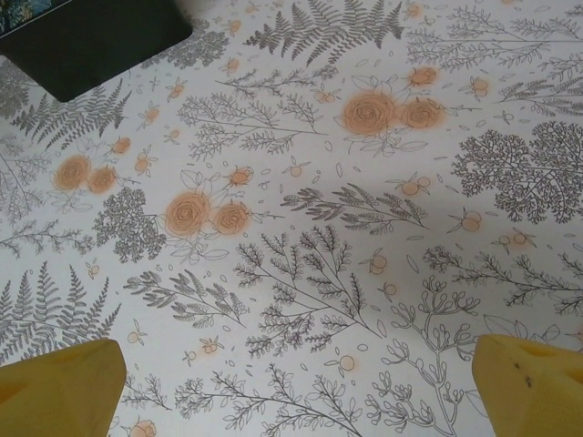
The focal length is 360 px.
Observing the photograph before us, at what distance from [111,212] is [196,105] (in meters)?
0.129

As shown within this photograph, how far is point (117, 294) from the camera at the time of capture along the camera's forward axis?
28.3 centimetres

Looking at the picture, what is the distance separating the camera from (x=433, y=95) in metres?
0.288

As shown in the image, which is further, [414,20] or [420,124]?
[414,20]

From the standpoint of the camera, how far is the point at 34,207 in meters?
0.345

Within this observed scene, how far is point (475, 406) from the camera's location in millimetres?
199

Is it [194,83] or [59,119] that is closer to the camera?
[194,83]

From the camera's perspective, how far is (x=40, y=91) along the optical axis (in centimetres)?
41.9

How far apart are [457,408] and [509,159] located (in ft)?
0.556

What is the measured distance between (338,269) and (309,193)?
6.5 centimetres

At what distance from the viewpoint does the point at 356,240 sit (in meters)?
0.254

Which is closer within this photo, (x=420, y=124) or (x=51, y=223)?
(x=420, y=124)

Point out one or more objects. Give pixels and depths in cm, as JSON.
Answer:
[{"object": "painted box", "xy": [91, 41], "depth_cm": 35.6}]

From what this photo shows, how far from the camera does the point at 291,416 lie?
0.219 m

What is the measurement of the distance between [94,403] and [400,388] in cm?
18.0

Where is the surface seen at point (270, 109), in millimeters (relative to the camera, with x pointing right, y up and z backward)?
(-22, 98, -322)

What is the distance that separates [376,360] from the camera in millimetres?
220

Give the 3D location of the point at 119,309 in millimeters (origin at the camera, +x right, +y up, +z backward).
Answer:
(-137, -72, -277)
